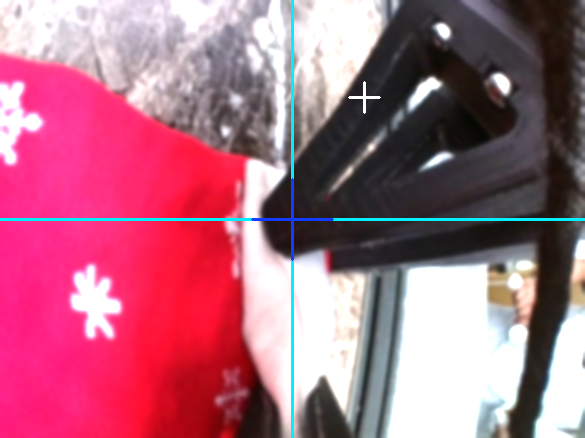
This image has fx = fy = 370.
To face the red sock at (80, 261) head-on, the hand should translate 1 inch to the left and 2 inches up.
